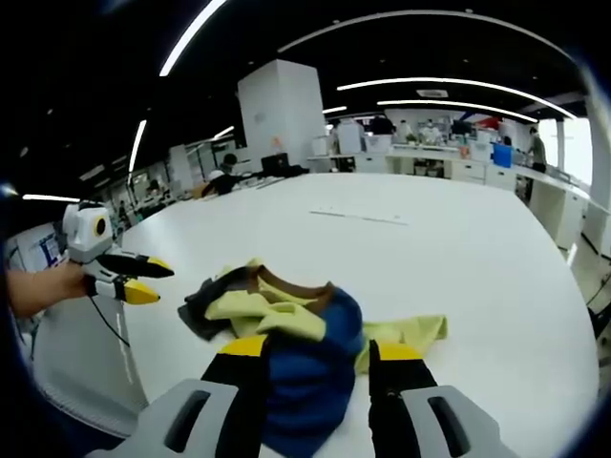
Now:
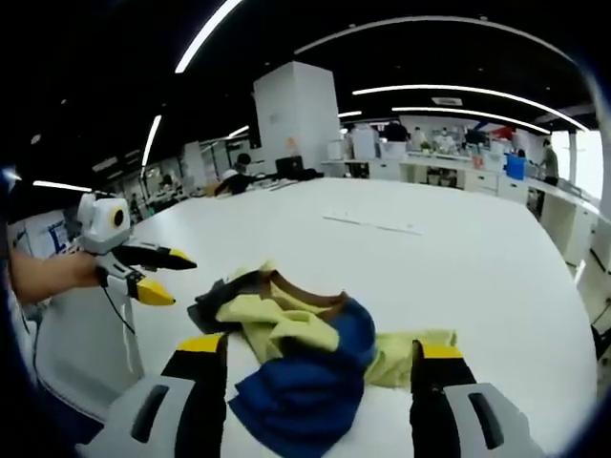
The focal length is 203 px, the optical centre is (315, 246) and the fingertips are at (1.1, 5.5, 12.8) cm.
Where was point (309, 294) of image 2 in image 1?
[295, 286]
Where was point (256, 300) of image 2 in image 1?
[244, 295]
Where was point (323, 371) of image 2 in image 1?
[311, 362]
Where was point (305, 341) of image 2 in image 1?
[291, 331]
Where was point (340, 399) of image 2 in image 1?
[331, 389]
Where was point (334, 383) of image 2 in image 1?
[324, 373]
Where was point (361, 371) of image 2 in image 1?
[350, 360]
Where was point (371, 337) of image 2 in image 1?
[358, 324]
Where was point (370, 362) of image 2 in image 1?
[360, 350]
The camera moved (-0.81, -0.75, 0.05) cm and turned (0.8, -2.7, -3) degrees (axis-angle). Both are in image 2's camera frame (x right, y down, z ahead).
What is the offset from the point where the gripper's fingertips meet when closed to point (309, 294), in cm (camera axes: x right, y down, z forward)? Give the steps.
In image 1: (295, 286)
Lens distortion: small
Without the rotation = (295, 286) rotated by (-0.8, 2.7, 3) degrees = (302, 288)
Shift in x = 302 - 309 = -7 px, too small to triangulate
Depth ≈ 28.6 cm
Right of the camera = (x - centre x) · depth / focal length = (309 - 315) · 28.6 / 203 = -0.8 cm
Down from the camera = (y - centre y) · depth / focal length = (294 - 246) · 28.6 / 203 = 6.8 cm
From the fingertips = (right, down, depth) - fingertips = (-0.8, 6.8, 28.6) - (1.1, 5.5, 12.8) = (-1.9, 1.3, 15.8) cm
Between the fingers? no
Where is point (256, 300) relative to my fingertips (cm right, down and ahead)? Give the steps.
In image 1: (244, 295)
Lens distortion: small
Without the rotation = (244, 295) rotated by (-0.8, 2.7, 3) degrees = (252, 294)
Shift in y = 294 - 300 = -6 px, too small to triangulate
Depth ≈ 27.5 cm
Right of the camera ≈ -8.5 cm
Down from the camera ≈ 7.7 cm
From the fingertips = (right, down, depth) - fingertips = (-8.5, 7.7, 27.5) - (1.1, 5.5, 12.8) = (-9.6, 2.2, 14.7) cm
Between the fingers? no
